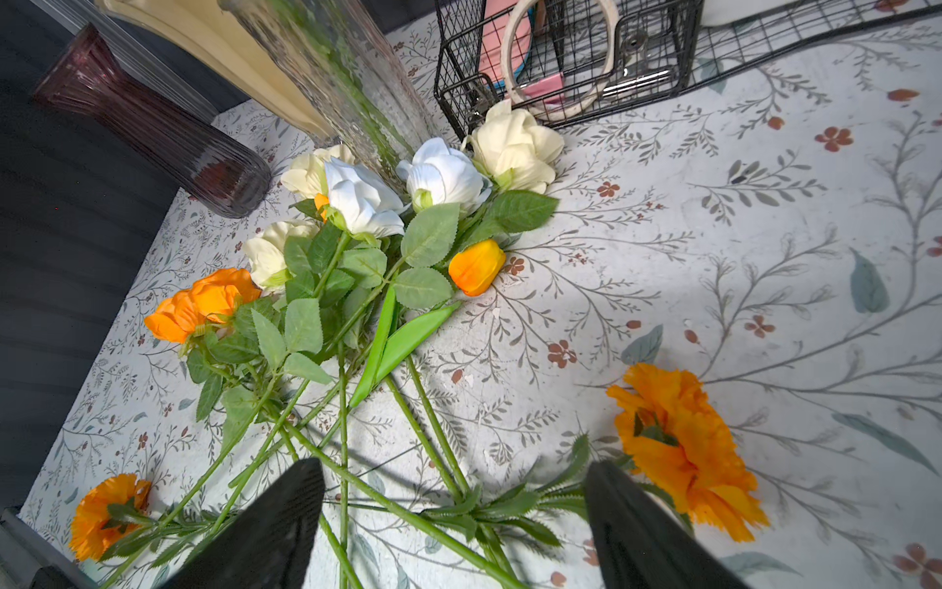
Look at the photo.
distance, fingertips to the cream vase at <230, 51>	367 mm
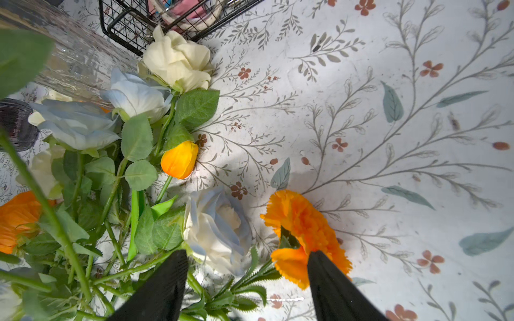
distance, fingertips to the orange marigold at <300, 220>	56 mm
